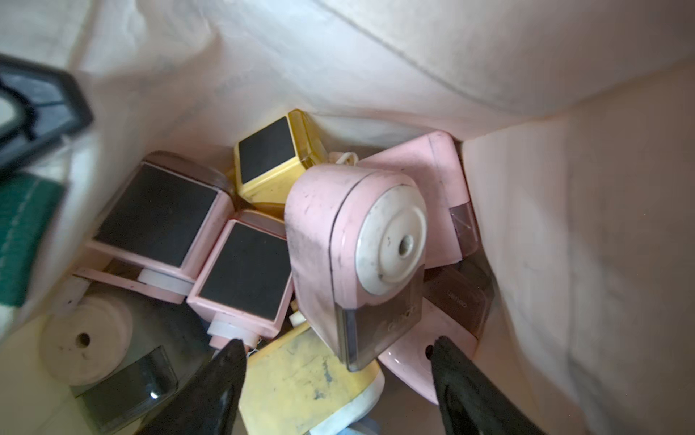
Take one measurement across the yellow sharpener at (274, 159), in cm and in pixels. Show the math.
True size: about 6.2 cm
Endpoints: (244, 199), (308, 118)
Size in the image = sqrt((308 - 244)^2 + (199 - 118)^2) = 103 px
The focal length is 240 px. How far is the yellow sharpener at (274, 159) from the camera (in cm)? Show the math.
Distance = focal length * true size / size in the image = 240 * 6.2 / 103 = 14.4 cm
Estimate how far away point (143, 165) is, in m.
0.136
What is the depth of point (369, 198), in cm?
8.8
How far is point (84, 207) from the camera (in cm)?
10.4
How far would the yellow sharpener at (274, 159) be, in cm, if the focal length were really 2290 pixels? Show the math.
Distance = focal length * true size / size in the image = 2290 * 6.2 / 103 = 137.8 cm
